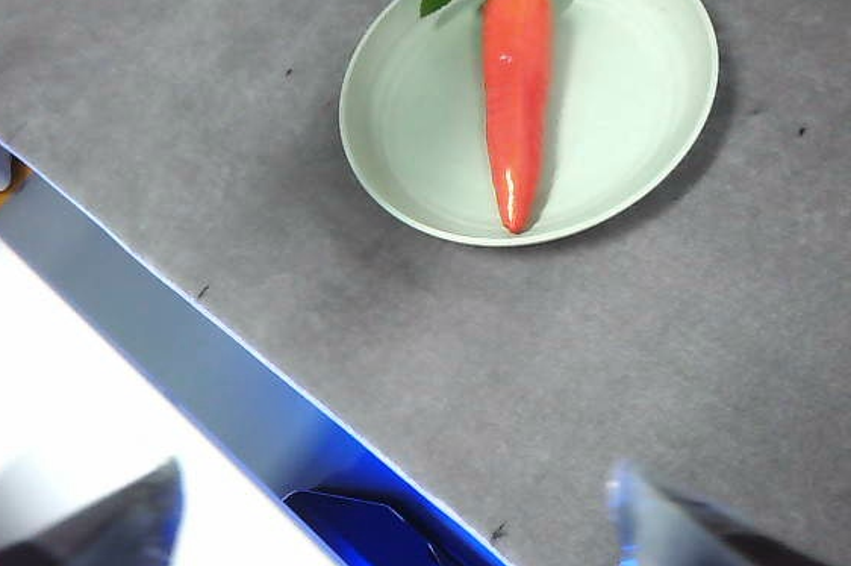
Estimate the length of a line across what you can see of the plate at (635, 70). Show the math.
Actual span ≈ 19.1 cm
Opposite edges: (339, 116), (706, 116)
Span in the image = 706 − 339 = 367 px
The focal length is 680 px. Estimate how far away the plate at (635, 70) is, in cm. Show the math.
Depth = focal length × actual span ÷ span in the image = 680 × 19.1 ÷ 367 = 35.4 cm
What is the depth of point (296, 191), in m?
0.408
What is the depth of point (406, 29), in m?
0.417
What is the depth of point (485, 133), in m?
0.386
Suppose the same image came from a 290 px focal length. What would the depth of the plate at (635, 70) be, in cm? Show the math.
Depth = focal length × actual span ÷ span in the image = 290 × 19.1 ÷ 367 = 15.1 cm
